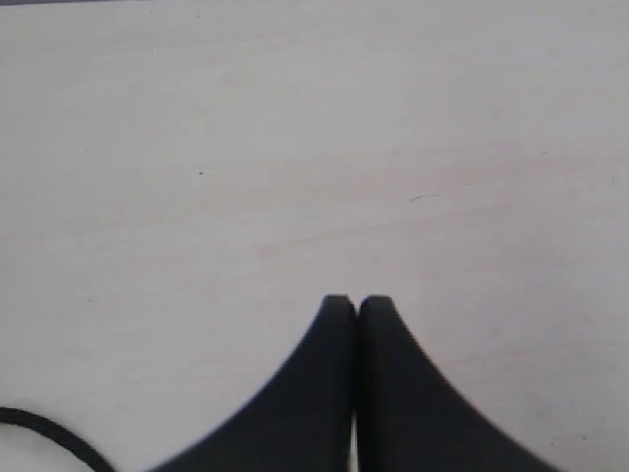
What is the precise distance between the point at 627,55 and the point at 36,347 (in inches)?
16.39

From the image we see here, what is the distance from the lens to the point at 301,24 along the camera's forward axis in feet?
1.44

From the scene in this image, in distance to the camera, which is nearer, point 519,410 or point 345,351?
point 345,351

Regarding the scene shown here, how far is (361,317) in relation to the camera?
108mm

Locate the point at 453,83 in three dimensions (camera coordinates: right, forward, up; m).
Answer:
(0.094, 0.417, 0.103)

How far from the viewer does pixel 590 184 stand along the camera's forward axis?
37.9cm

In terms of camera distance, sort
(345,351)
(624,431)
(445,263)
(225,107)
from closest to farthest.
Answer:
(345,351) → (624,431) → (445,263) → (225,107)

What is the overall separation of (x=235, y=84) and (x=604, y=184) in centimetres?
24.2

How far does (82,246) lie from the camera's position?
1.162 ft

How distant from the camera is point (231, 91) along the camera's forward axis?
1.342 ft

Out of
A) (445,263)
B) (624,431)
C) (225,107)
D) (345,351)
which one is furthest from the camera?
(225,107)

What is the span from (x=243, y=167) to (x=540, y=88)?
208 mm

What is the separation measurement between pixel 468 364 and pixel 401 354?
0.806 feet

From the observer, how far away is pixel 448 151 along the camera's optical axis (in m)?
0.39

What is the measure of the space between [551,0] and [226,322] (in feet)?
1.11

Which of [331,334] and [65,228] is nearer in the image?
[331,334]

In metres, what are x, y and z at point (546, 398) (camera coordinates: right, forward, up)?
(0.116, 0.319, -0.081)

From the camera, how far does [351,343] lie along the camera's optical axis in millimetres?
98

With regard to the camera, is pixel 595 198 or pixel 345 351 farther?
pixel 595 198

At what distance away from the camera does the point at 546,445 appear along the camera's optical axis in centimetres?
30.8

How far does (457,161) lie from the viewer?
386 millimetres

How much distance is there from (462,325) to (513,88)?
0.579 ft

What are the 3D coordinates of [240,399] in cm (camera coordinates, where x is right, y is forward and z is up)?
(-3.6, 31.7, -7.9)
